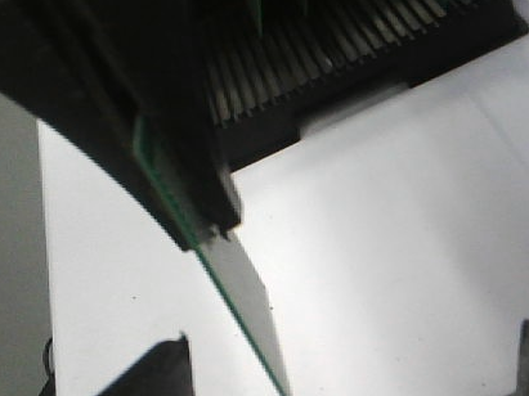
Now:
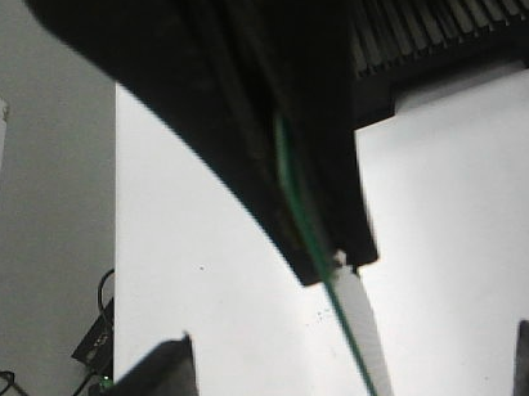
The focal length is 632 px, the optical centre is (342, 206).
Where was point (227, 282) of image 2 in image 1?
[159, 309]
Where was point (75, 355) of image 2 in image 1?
out of view
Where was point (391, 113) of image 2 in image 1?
[297, 139]
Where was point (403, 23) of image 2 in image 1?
[298, 59]
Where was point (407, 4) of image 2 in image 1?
[300, 41]
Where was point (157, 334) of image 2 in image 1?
[96, 366]
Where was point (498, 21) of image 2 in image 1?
[379, 49]
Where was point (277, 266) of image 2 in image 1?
[204, 288]
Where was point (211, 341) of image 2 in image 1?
hidden
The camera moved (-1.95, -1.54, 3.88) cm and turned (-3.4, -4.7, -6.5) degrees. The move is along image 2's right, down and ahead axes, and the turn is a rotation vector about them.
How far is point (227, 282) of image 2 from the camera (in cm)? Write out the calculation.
Match in image 1: (159, 309)
Lens distortion: small
Corrected for the turn = (159, 309) rotated by (3.4, 4.7, 6.5) degrees = (207, 251)
Shift in y = 251 - 282 = -31 px
Pixels from centre = 251 - 206 = 45 px
Depth = (focal length * move down - pixels from centre * move ahead) / shift = (632 * (-1.54) - 45 * 3.88) / (-31) = (-973.28 - 174.6) / (-31) = -1147.88 / (-31) = 37.0 cm
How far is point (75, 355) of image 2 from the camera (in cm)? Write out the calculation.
Match in image 1: out of view, so can't triangulate
Depth: about 128.2 cm
